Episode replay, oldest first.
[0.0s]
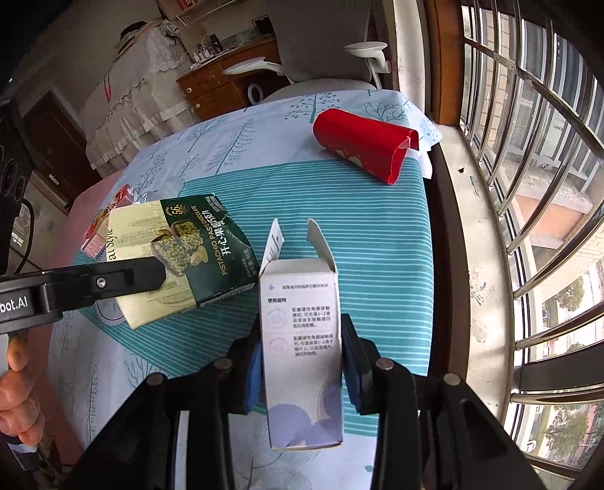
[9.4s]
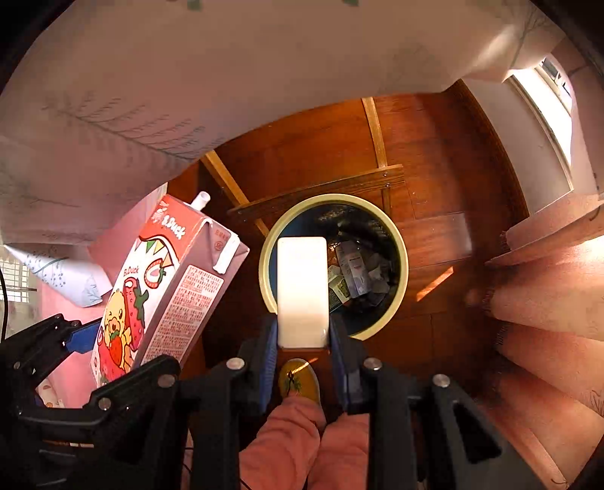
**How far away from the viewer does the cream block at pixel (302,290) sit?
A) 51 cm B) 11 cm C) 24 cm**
B

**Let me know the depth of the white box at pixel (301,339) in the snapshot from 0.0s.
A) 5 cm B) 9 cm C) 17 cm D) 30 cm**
B

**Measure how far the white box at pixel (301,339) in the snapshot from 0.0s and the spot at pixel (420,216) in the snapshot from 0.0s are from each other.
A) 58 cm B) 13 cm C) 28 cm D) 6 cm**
B

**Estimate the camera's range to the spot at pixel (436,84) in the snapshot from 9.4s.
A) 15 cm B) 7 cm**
B

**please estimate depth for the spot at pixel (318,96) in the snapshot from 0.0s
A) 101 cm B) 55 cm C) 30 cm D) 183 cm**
C

